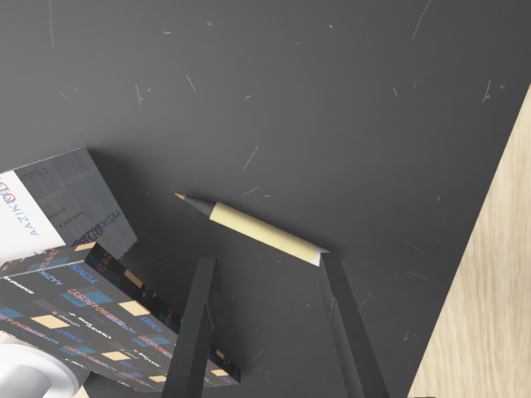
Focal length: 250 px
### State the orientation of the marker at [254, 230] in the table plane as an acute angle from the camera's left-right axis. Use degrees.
25

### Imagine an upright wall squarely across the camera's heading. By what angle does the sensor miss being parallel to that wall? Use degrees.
65

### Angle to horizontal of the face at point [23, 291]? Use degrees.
16

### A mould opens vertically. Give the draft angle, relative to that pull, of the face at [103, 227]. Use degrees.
0

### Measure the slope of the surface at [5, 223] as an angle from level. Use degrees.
0

